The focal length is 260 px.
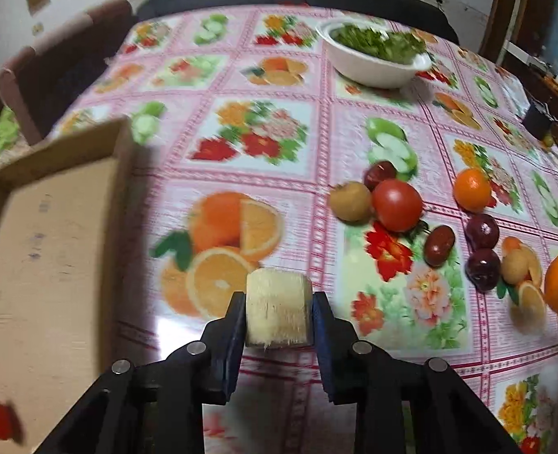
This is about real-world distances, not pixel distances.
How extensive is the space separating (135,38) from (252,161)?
0.400 metres

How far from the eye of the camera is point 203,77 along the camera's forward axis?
26.8 centimetres

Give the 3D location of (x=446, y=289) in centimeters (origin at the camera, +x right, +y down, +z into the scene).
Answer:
(10.9, 4.0, 13.7)

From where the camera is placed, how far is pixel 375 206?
15.1 cm

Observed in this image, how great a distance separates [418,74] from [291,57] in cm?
19.6

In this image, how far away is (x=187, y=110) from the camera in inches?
9.09

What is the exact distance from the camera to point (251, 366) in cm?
11.6

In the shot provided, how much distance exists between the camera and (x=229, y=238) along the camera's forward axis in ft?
0.511

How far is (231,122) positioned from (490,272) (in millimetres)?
240

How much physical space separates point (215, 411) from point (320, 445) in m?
0.056

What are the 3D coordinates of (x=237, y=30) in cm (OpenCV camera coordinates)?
(-6.5, -31.0, 31.2)

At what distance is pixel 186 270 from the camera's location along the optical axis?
14.3cm

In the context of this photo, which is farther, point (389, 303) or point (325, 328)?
point (389, 303)

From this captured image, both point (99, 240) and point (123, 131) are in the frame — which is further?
point (123, 131)

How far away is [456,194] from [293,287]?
0.523 feet

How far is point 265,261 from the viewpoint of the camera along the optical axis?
14.8 centimetres

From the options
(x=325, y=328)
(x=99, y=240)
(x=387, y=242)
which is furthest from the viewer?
(x=387, y=242)

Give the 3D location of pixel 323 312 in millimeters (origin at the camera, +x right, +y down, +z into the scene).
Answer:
(18, 35, 100)

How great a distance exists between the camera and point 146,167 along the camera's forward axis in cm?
19.0

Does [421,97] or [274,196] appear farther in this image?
[421,97]

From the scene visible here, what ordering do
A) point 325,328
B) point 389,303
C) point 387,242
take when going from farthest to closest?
point 387,242, point 389,303, point 325,328

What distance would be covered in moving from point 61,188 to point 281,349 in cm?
23.2

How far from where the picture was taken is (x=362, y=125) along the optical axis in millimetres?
219
